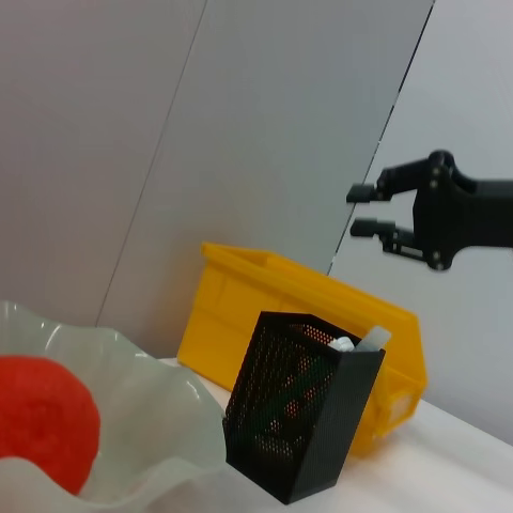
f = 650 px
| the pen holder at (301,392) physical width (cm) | 9.5 |
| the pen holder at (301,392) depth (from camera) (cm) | 43.4 |
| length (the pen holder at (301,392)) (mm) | 133 |
